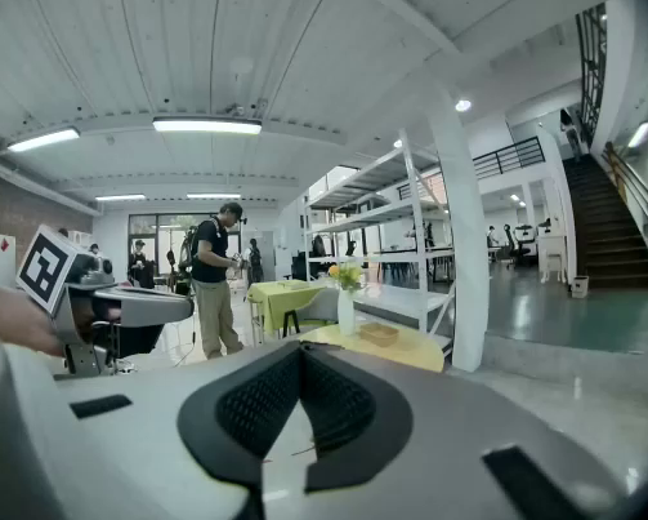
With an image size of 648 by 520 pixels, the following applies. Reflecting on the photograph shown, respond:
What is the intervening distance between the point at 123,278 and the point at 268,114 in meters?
5.358

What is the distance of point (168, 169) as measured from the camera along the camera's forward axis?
2.768m

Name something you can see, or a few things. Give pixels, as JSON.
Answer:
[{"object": "container", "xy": [376, 333]}]

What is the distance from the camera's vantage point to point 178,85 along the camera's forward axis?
1163 mm

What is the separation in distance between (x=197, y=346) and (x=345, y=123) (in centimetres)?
369.0

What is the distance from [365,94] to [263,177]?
2.867 meters

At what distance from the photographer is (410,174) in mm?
1321

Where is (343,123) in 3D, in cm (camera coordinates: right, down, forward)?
(32.2, -193.8, 239.5)

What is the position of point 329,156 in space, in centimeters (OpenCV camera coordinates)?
(12.3, -183.1, 318.1)

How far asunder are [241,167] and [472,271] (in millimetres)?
3925

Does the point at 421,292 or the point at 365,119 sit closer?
the point at 421,292

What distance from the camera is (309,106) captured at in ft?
6.453

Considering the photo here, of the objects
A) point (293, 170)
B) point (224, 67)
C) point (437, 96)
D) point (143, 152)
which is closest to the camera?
point (224, 67)

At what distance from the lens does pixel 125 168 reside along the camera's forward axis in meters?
2.247

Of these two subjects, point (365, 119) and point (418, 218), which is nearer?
point (418, 218)

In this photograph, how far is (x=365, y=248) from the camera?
309.12 inches

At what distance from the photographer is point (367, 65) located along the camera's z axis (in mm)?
1381

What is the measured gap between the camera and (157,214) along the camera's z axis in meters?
3.798
